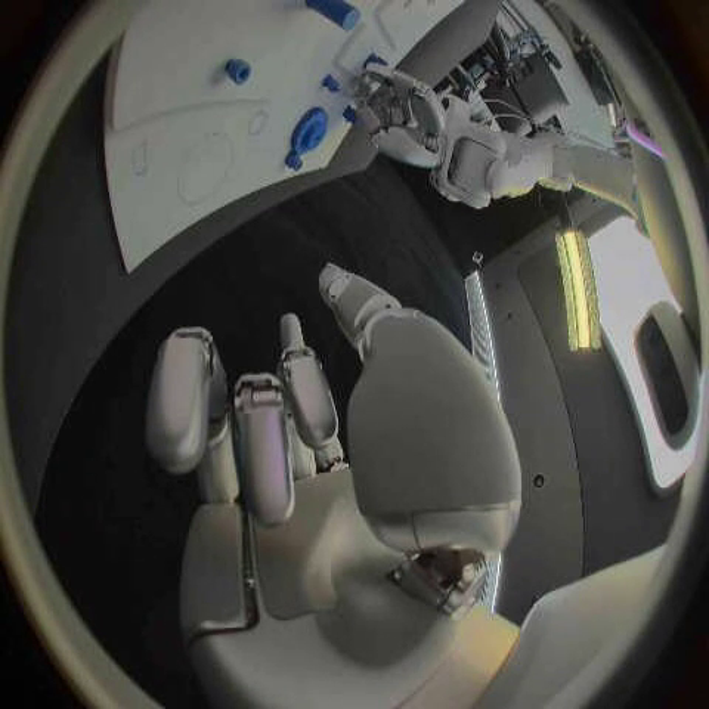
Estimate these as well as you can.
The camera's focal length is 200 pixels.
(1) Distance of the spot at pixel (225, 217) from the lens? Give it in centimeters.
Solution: 21.8 cm.
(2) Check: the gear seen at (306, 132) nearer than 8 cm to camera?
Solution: Nope.
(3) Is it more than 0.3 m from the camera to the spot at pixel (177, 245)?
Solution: Nope.
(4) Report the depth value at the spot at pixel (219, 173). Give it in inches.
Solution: 5.6 in.
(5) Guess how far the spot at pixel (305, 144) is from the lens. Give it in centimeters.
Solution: 20.6 cm.
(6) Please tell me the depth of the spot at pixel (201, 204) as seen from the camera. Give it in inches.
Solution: 5.9 in.
